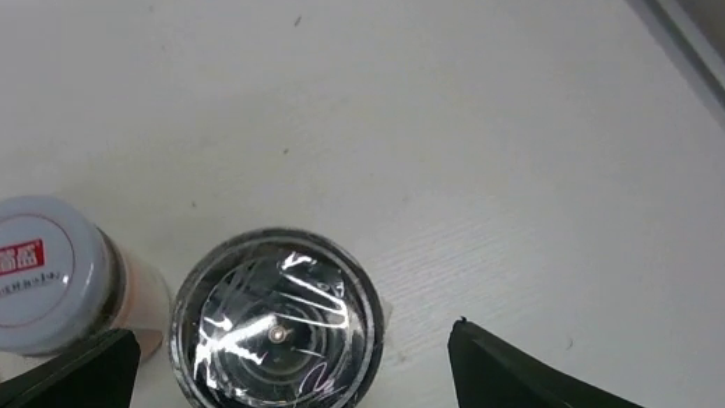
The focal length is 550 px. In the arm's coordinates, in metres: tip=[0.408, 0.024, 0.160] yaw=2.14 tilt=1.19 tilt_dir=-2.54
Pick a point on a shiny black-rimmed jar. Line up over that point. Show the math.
Shiny black-rimmed jar: at (277, 333)
Where the gripper would land: (294, 343)
Gap right in the picture: about -0.005 m
Gap up in the picture: about 0.003 m
Picture right, in the arm's axes = (cos(yaw), sin(yaw)) = (cos(2.14), sin(2.14)) = (-0.539, 0.842)
Picture up, in the arm's axes = (-sin(yaw), cos(yaw)) = (-0.842, -0.539)
Move = gap right * picture right + gap up * picture up = -0.005 * (-0.539, 0.842) + 0.003 * (-0.842, -0.539) = (0.000, -0.006) m
Target = tip + move = (0.408, 0.024) + (0.000, -0.006) = (0.408, 0.018) m
Distance to move = sqrt(0.000^2 + (-0.006)^2) = 0.006 m
Lined up to begin with (within 0.02 m)? 0.006 < 0.02, so yes
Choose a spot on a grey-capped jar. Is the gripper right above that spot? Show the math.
Grey-capped jar: at (30, 274)
Where the gripper would land: (294, 343)
Gap right in the picture: about -0.104 m
Gap up in the picture: about 0.034 m
Picture right, in the arm's axes = (cos(yaw), sin(yaw)) = (cos(2.14), sin(2.14)) = (-0.539, 0.842)
Picture up, in the arm's axes = (-sin(yaw), cos(yaw)) = (-0.842, -0.539)
Move = gap right * picture right + gap up * picture up = -0.104 * (-0.539, 0.842) + 0.034 * (-0.842, -0.539) = (0.027, -0.106) m
Target = tip + move = (0.408, 0.024) + (0.027, -0.106) = (0.435, -0.082) m
Distance to move = sqrt(0.027^2 + (-0.106)^2) = 0.109 m
Lined up (within 0.02 m)? 0.109 >= 0.02, so no
